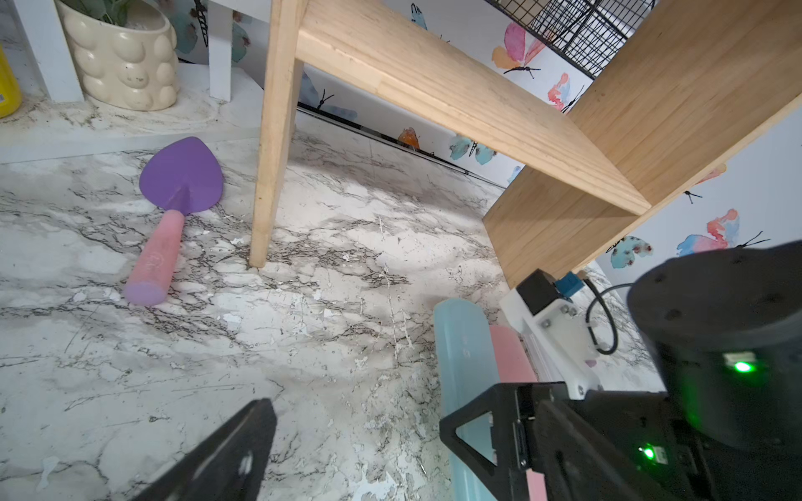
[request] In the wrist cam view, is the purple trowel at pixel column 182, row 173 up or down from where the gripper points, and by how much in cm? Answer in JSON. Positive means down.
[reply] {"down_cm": -2.4}
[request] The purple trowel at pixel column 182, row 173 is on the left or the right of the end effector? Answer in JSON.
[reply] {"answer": "left"}
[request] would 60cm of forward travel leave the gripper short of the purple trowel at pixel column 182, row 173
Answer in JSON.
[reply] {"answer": false}
